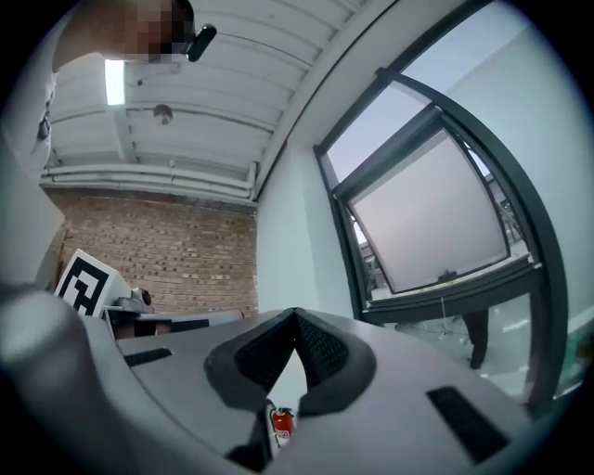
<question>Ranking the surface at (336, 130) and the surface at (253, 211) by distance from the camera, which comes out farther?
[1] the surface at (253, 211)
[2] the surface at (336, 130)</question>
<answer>[1]</answer>
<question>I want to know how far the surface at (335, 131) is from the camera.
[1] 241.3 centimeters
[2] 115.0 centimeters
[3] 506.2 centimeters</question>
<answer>[2]</answer>
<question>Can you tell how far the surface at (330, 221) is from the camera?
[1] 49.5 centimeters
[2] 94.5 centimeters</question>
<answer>[2]</answer>
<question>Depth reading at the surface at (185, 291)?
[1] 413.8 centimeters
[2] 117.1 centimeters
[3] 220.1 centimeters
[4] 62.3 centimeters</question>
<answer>[2]</answer>
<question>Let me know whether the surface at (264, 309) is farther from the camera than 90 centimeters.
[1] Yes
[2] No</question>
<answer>[1]</answer>
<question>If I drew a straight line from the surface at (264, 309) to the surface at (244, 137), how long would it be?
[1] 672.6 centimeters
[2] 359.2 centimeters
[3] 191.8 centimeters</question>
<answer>[3]</answer>
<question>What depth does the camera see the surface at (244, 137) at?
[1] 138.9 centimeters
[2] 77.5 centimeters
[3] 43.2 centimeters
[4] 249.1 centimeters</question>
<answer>[1]</answer>
